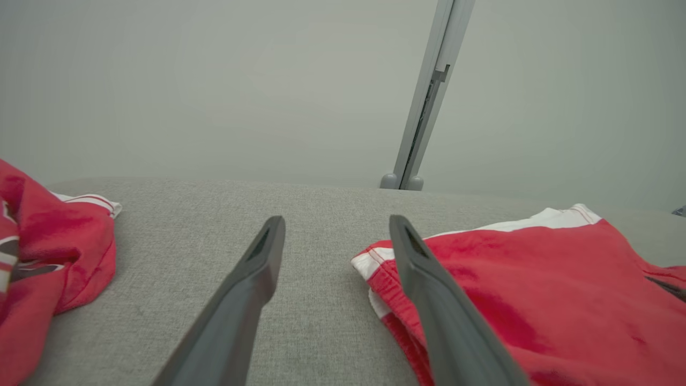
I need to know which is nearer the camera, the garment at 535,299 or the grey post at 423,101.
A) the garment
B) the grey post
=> A
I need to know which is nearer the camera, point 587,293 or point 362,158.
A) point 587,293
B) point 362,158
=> A
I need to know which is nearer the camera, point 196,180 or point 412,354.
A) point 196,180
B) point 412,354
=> B
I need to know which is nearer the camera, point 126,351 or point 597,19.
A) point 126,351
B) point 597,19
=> A
